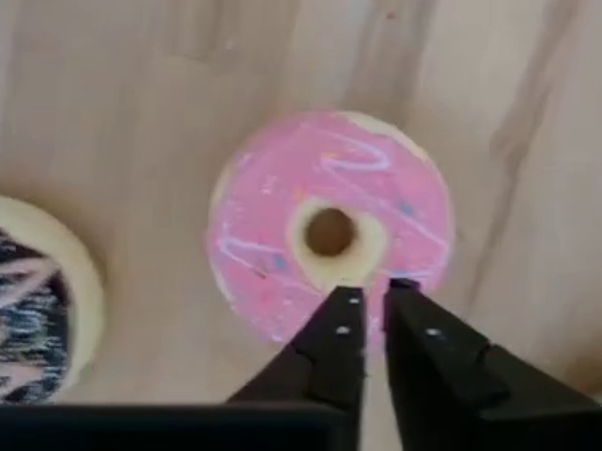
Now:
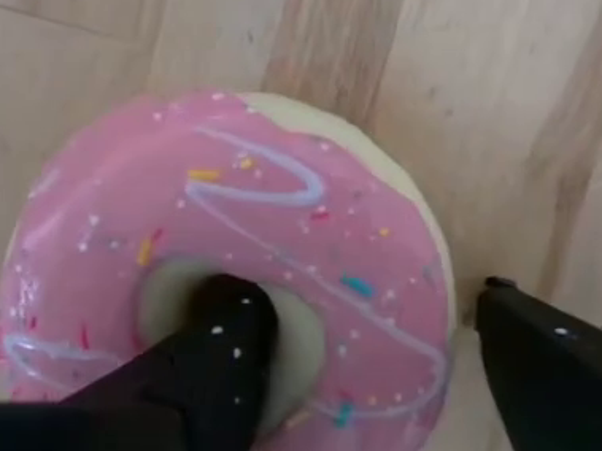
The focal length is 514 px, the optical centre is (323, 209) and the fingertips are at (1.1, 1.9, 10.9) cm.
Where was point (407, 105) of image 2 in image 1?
[426, 112]
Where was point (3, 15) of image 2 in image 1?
[191, 61]
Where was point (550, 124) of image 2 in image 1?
[504, 123]
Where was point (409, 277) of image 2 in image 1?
[432, 204]
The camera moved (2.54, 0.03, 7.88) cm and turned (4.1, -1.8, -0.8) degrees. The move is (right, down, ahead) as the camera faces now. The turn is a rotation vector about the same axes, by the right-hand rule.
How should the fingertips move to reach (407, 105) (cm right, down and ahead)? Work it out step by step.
Match in image 1: (426, 112)
Lens distortion: small
Corrected for the turn = (426, 112) rotated by (-4.1, 1.8, 0.8) degrees = (443, 151)
Parallax in y = 151 - 105 = 46 px
Pixels from centre = 151 - 209 = -58 px
Depth = (focal length · move down - pixels from centre · move ahead) / parallax = (514 · 0.03 - (-58) · 7.88) / 46 = (15.42 - (-457.04)) / 46 = 472.46 / 46 = 10.3 cm
Right of the camera = (x - centre x) · depth / focal length = (407 - 323) · 10.3 / 514 = 1.7 cm
Down from the camera = (y - centre y) · depth / focal length = (105 - 209) · 10.3 / 514 = -2.1 cm
From the fingertips = (right, down, depth) - fingertips = (1.7, -2.1, 10.3) - (1.1, 1.9, 10.9) = (0.6, -4.0, -0.6) cm
Is that point where the fingertips would close? no
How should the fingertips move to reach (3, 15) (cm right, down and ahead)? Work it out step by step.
Match in image 1: (191, 61)
Lens distortion: small
Corrected for the turn = (191, 61) rotated by (-4.1, 1.8, 0.8) degrees = (212, 99)
Parallax in x = 212 - 3 = 209 px
Pixels from centre = 212 - 323 = -111 px
Depth = (focal length · move right - pixels from centre · move ahead) / parallax = (514 · 2.54 - (-111) · 7.88) / 209 = (1305.56 - (-874.68)) / 209 = 2180.24 / 209 = 10.4 cm
Right of the camera = (x - centre x) · depth / focal length = (3 - 323) · 10.4 / 514 = -6.5 cm
Down from the camera = (y - centre y) · depth / focal length = (15 - 209) · 10.4 / 514 = -3.9 cm
From the fingertips = (right, down, depth) - fingertips = (-6.5, -3.9, 10.4) - (1.1, 1.9, 10.9) = (-7.6, -5.8, -0.5) cm
Is that point where the fingertips would close? no
